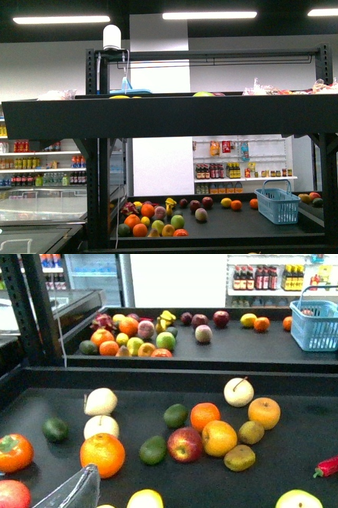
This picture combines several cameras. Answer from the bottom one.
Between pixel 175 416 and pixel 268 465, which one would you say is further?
pixel 175 416

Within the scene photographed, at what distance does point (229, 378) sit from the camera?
0.991 m

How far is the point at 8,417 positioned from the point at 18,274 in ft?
1.368

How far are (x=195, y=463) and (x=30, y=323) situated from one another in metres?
0.706

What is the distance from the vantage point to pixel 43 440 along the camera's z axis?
0.819 m

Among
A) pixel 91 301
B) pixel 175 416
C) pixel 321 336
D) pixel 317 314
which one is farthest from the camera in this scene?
pixel 91 301

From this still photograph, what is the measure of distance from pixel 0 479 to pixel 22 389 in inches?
17.03

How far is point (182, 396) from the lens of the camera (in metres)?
1.000

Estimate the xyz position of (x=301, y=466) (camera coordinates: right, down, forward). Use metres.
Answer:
(0.307, 0.198, 0.675)

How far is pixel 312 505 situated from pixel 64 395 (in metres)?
0.824

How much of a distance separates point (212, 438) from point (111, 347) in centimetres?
75.1

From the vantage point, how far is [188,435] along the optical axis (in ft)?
2.299

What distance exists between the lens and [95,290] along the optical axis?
77.14 inches

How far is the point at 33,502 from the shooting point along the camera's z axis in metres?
0.632

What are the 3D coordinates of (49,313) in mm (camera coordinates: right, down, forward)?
(-385, -215, 1058)

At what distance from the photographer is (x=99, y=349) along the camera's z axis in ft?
4.504

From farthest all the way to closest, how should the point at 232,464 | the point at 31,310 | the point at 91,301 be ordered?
the point at 91,301
the point at 31,310
the point at 232,464

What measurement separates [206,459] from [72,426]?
393mm

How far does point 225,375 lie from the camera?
99.1 centimetres

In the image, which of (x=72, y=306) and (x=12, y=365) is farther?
(x=72, y=306)

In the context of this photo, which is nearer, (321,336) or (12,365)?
(12,365)

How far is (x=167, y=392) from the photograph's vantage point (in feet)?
3.383

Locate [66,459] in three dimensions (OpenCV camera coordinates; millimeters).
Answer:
(-245, 189, 746)
